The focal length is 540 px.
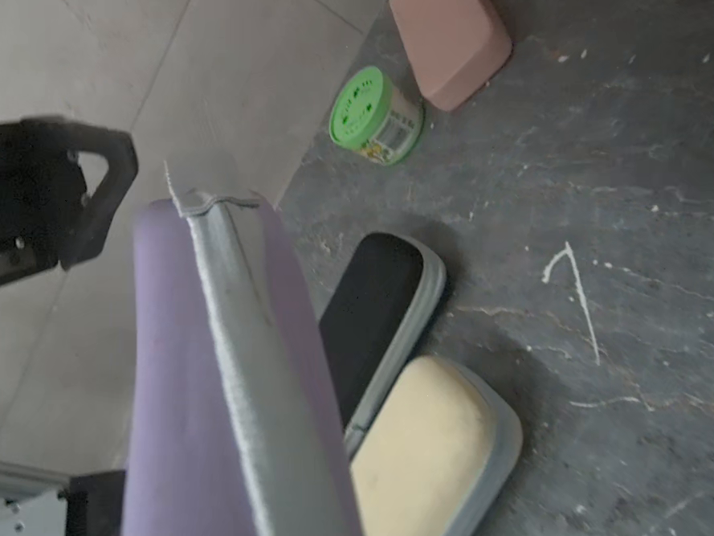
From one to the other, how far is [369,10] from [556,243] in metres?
0.45

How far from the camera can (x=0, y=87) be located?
521 millimetres

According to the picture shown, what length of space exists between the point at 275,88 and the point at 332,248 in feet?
0.81

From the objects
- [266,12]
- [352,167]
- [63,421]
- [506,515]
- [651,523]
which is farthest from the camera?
[63,421]

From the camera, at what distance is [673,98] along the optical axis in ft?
1.07

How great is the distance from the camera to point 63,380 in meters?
0.72

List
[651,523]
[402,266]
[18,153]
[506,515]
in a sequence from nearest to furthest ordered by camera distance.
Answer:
[18,153] < [651,523] < [506,515] < [402,266]

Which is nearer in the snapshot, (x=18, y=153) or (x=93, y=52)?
(x=18, y=153)

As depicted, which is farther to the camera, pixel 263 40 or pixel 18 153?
pixel 263 40

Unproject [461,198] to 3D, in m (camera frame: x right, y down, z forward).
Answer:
(0.072, -0.049, 0.421)

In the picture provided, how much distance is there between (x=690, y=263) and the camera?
29.7 cm

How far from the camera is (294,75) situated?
0.67 m

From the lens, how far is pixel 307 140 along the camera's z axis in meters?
0.71

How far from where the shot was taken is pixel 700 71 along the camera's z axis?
0.32m

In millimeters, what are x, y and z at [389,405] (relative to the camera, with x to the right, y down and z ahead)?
(16, 78, 344)

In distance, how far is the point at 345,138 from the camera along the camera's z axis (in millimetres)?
472

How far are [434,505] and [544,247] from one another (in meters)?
0.16

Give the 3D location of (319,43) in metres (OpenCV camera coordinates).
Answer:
(-0.051, -0.261, 0.666)

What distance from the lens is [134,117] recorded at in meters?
0.60

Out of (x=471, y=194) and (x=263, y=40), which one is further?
(x=263, y=40)

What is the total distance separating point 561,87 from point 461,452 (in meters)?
0.23

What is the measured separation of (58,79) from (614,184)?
1.772 ft

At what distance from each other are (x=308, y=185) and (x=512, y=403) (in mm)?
334
